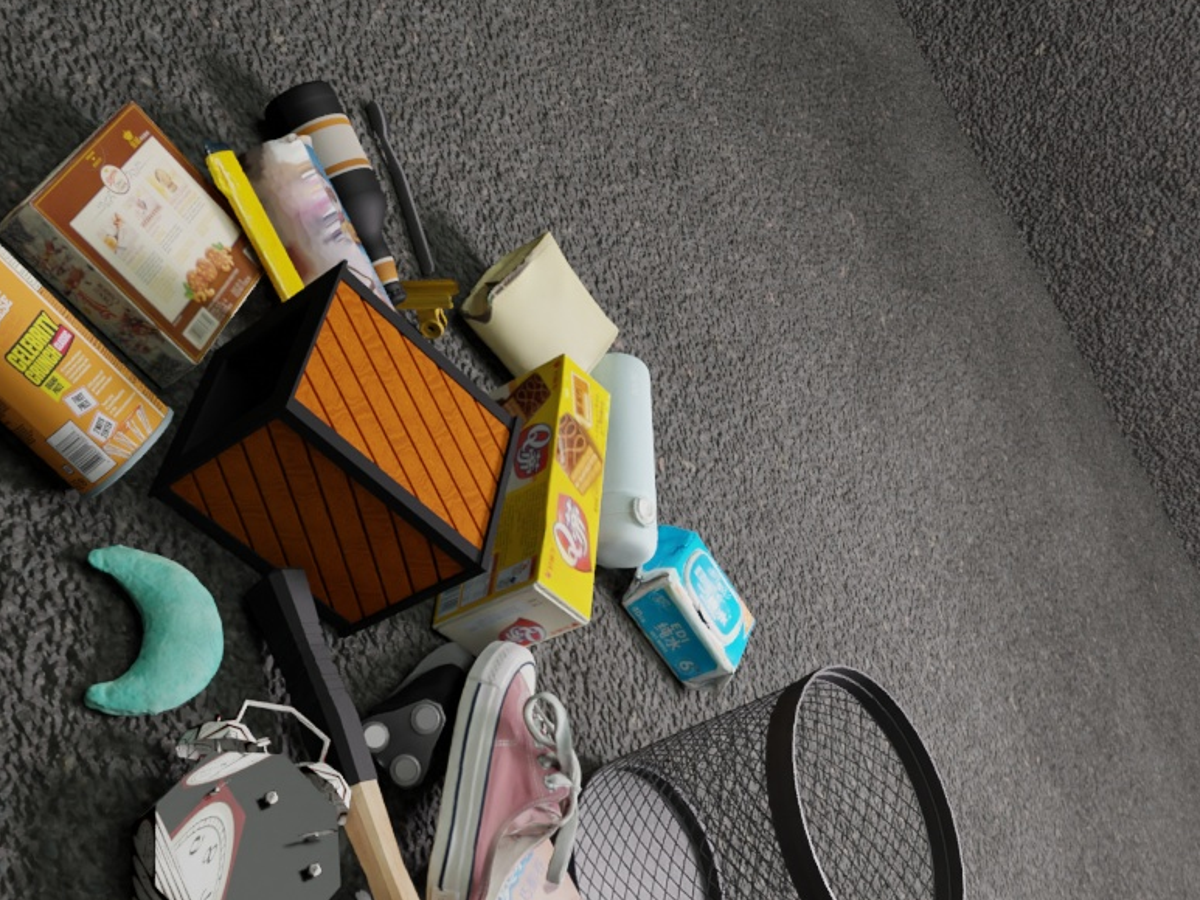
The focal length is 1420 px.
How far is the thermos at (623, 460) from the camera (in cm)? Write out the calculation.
Edges: (623, 353), (627, 569)
Real size across the line of sight ≈ 19.2 cm
Size in the image = √((627 - 623)² + (569 - 353)²) = 216 px
Depth = focal length · real size / size in the image = 1420 · 19.2 / 216 = 126.2 cm
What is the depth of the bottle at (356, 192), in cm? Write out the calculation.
Edges: (265, 110), (406, 296)
Real size across the line of sight ≈ 18.4 cm
Size in the image = √((406 - 265)² + (296 - 110)²) = 233 px
Depth = focal length · real size / size in the image = 1420 · 18.4 / 233 = 112.1 cm
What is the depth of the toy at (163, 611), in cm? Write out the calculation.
Edges: (139, 549), (139, 716)
Real size across the line of sight ≈ 10.0 cm
Size in the image = 716 - 549 = 167 px
Depth = focal length · real size / size in the image = 1420 · 10.0 / 167 = 85.0 cm
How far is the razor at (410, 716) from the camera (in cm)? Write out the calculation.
Edges: (464, 649), (380, 773)
Real size across the line of sight ≈ 10.4 cm
Size in the image = √((464 - 380)² + (773 - 649)²) = 150 px
Depth = focal length · real size / size in the image = 1420 · 10.4 / 150 = 98.5 cm
